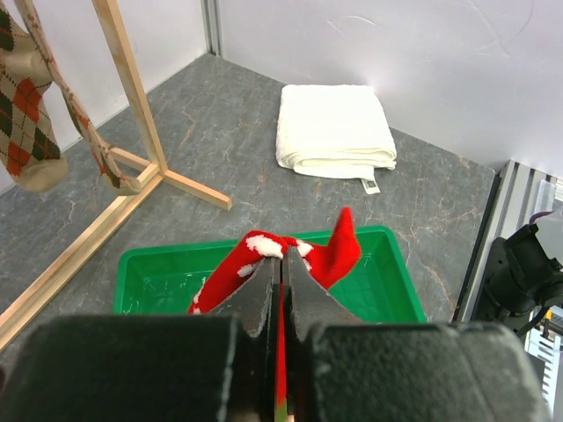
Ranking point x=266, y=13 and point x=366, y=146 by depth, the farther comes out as point x=266, y=13.
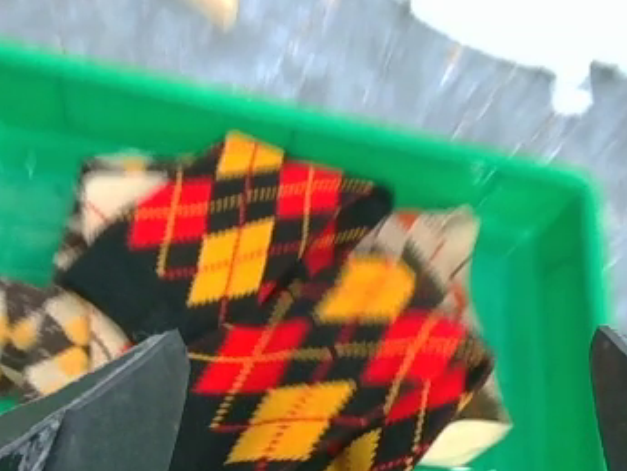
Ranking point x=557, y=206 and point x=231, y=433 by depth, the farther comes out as point x=557, y=206.
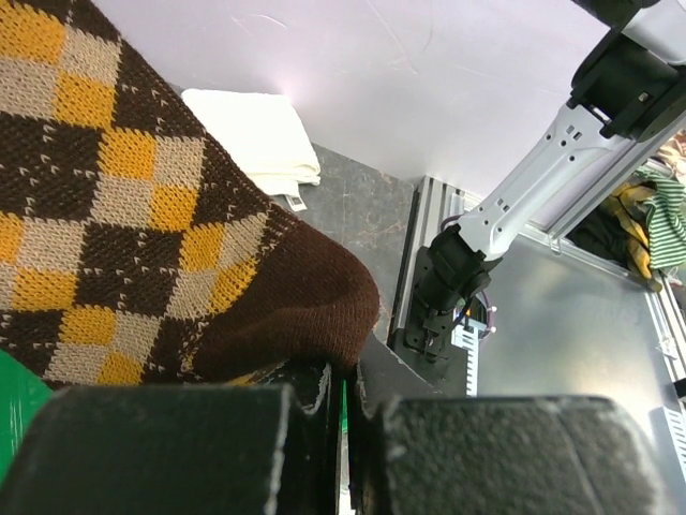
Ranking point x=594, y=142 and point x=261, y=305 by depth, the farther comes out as point x=594, y=142.
